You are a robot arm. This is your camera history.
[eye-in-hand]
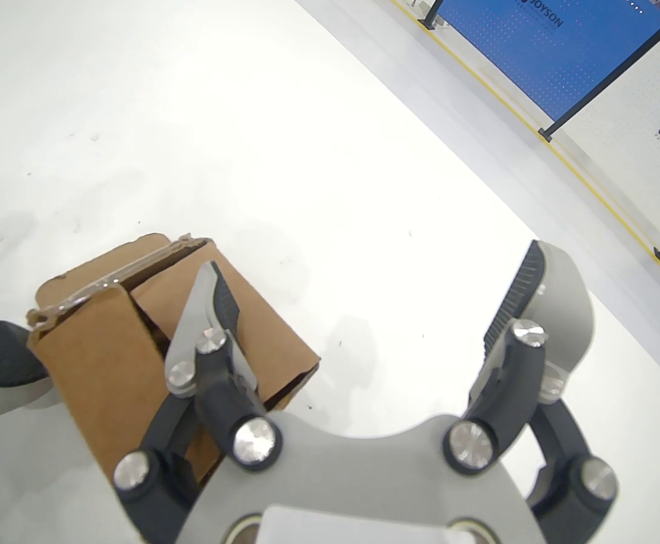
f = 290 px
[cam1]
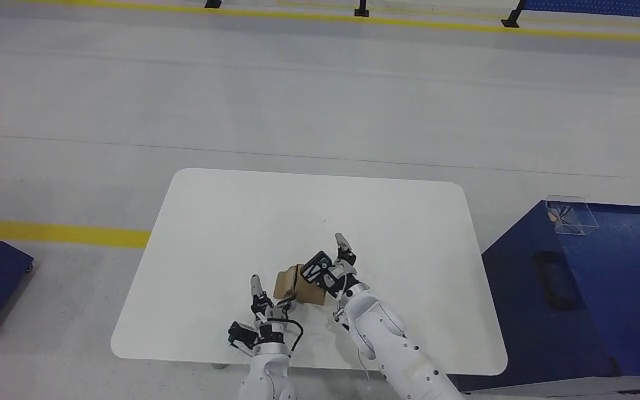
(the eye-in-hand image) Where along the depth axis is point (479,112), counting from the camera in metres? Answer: 2.01
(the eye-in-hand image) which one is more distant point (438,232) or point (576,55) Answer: point (576,55)
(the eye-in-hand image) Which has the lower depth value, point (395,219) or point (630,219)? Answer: point (395,219)
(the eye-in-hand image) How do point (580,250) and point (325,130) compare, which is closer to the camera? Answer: point (325,130)
